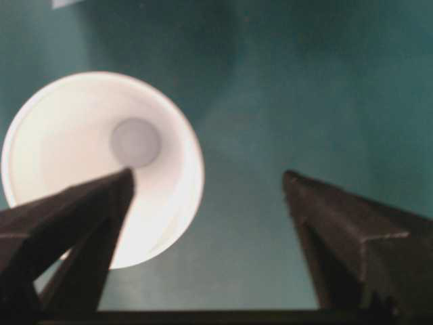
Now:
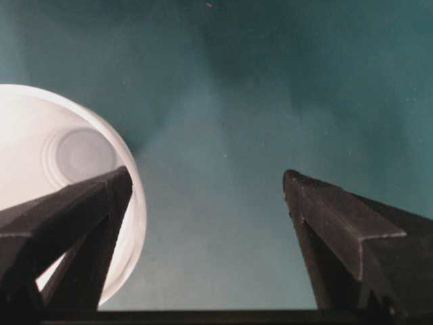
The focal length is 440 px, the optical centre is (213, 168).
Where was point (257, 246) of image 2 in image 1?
[271, 225]
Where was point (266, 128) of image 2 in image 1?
[283, 123]
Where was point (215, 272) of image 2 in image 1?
[234, 247]
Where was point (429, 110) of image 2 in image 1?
[422, 113]
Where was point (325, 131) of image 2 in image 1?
[334, 127]
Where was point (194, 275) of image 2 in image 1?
[216, 248]
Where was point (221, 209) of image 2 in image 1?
[242, 191]
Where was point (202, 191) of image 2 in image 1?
[227, 175]
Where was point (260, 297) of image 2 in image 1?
[272, 271]
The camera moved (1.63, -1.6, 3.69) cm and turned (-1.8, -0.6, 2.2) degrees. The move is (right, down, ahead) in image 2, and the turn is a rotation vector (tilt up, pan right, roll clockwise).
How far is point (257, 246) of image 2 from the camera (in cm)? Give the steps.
In image 1: (271, 225)
Lens distortion: small
With the camera's turn undone = (271, 225) rotated by (1.8, 0.6, -2.2) degrees = (277, 209)
Disparity in y = 209 - 246 = -37 px
Pixels from centre = 209 - 168 = 41 px
Depth = (focal length · move down - pixels from centre · move ahead) / disparity = (440 · (-1.6) - 41 · 3.69) / (-37) = (-704 - 151.29) / (-37) = -855.29 / (-37) = 23.1 cm
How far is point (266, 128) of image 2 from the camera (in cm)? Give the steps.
In image 1: (283, 123)
Lens distortion: small
With the camera's turn undone = (283, 123) rotated by (1.8, 0.6, -2.2) degrees = (286, 106)
Disparity in y = 106 - 128 = -22 px
Pixels from centre = 106 - 168 = -62 px
Depth = (focal length · move down - pixels from centre · move ahead) / disparity = (440 · (-1.6) - (-62) · 3.69) / (-22) = (-704 - (-228.78)) / (-22) = -475.22 / (-22) = 21.6 cm
